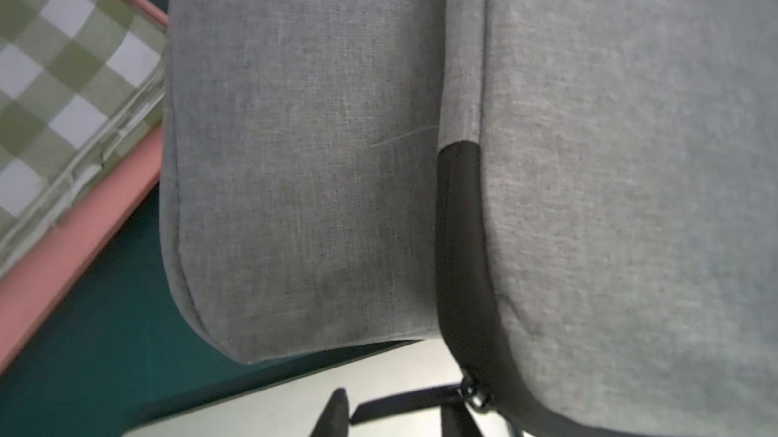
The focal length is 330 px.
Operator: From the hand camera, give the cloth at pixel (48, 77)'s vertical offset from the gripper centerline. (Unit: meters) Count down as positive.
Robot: -0.075
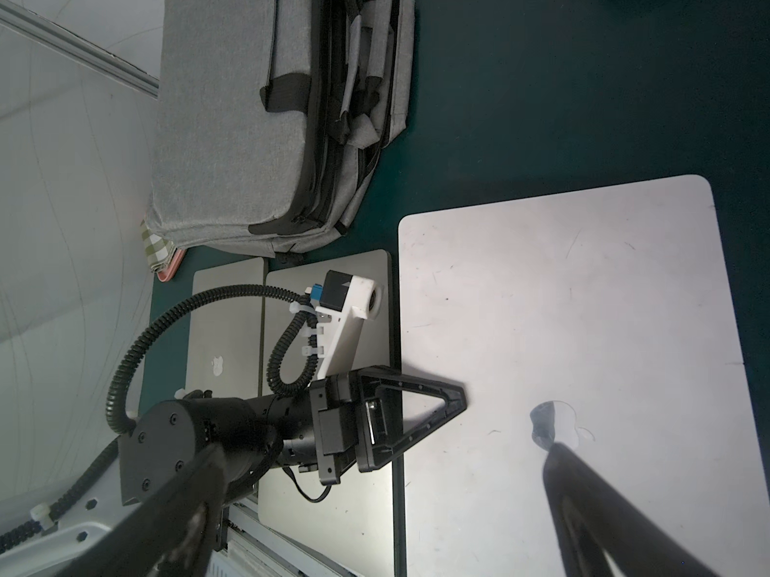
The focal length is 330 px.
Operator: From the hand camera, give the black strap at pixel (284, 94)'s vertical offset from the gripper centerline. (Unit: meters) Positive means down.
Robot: -0.098
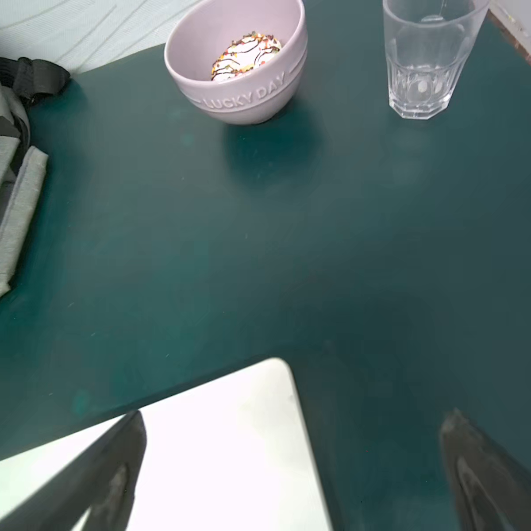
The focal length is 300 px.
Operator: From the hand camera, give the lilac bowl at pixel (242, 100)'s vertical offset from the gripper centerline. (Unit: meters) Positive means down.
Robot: -0.089
